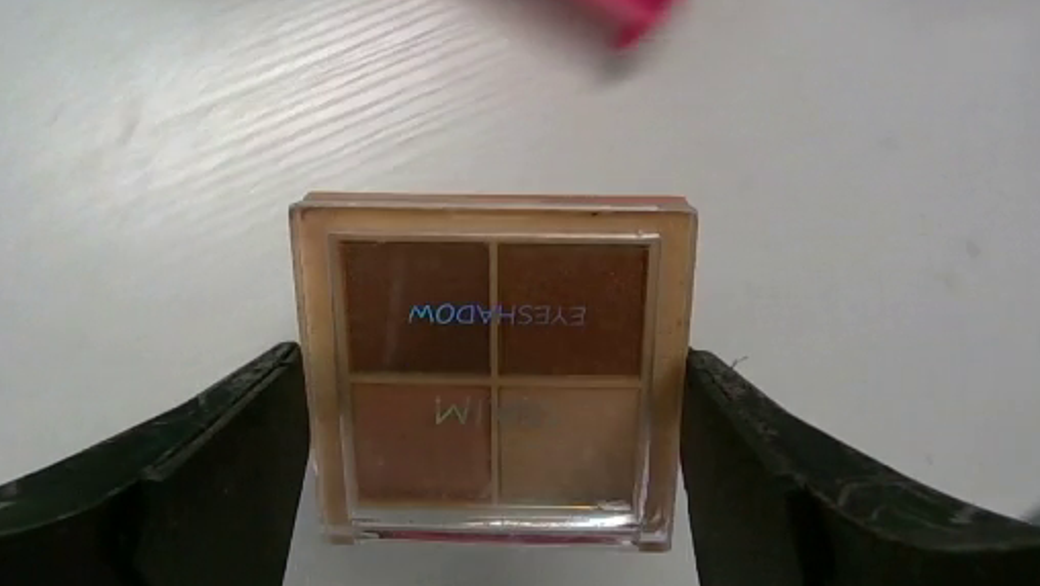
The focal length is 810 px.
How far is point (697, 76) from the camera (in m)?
0.269
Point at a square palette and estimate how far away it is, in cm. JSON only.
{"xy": [496, 339], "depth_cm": 13.1}
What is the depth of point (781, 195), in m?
0.277
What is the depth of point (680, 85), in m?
0.267
